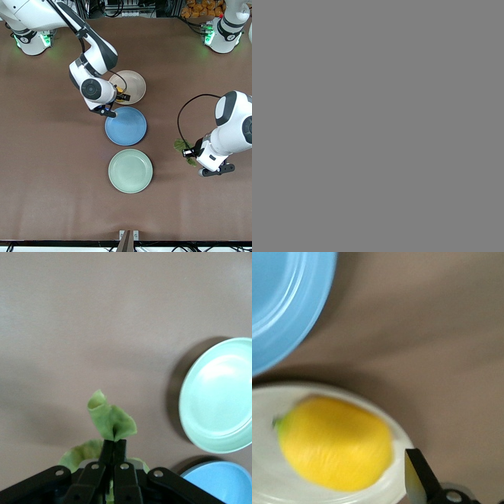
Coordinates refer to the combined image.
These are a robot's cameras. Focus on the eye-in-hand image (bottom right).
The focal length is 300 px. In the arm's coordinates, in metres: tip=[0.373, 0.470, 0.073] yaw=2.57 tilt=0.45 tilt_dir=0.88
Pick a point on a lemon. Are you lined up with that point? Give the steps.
Lemon: pixel (334, 441)
Going straight down, the gripper lands at: (328, 375)
Error right in the picture ≈ 0.006 m
Error up in the picture ≈ -0.032 m
Picture right, in the arm's axes = (cos(yaw), sin(yaw)) = (cos(2.57), sin(2.57)) = (-0.841, 0.541)
Picture up, in the arm's axes = (-sin(yaw), cos(yaw)) = (-0.541, -0.841)
Move = error right × picture right + error up × picture up = 0.006 × (-0.841, 0.541) + (-0.032) × (-0.541, -0.841) = (0.012, 0.030) m
Target = tip + move = (0.373, 0.470) + (0.012, 0.030) = (0.385, 0.500) m
Length of the move = √(0.012² + 0.030²) = 0.032 m
Lined up (within 0.02 m)? 0.032 ≥ 0.02, so no
